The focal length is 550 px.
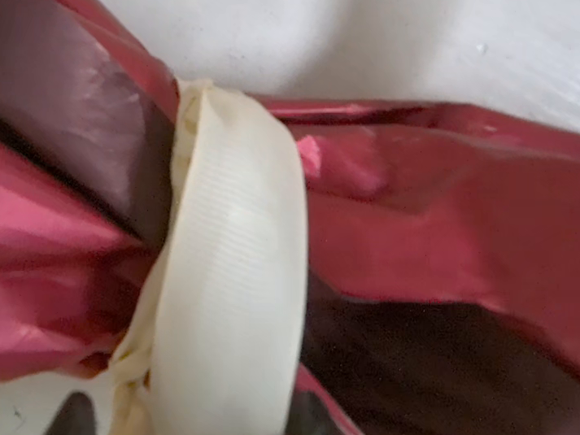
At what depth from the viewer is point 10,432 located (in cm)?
14.8

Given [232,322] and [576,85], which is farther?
[576,85]

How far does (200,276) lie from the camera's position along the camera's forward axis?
8.9 cm

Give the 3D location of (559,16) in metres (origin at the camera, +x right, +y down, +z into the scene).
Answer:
(0.071, -0.052, 0.155)

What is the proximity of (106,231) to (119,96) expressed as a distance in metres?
0.024

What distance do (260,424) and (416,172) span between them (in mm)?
55

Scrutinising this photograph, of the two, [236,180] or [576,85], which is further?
[576,85]

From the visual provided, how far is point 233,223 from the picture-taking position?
0.296ft

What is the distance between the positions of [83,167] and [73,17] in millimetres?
25

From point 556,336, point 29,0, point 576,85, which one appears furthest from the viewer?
point 576,85

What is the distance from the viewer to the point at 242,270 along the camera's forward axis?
9.0 centimetres

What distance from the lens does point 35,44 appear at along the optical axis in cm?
8.4

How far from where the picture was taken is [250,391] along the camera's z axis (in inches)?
3.54

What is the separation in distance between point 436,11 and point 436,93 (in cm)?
2.1

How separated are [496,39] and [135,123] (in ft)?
0.342

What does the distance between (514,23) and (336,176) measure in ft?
0.244

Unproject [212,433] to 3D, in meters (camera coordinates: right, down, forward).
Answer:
(-0.013, 0.030, 0.089)

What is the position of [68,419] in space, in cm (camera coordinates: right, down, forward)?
(-3.5, 2.9, 8.5)

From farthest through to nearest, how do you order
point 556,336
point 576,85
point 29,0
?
point 576,85 > point 556,336 > point 29,0

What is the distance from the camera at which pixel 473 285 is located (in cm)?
10.2

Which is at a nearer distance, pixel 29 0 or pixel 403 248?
pixel 29 0

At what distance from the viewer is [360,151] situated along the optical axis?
4.68 inches

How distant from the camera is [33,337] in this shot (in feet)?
0.332
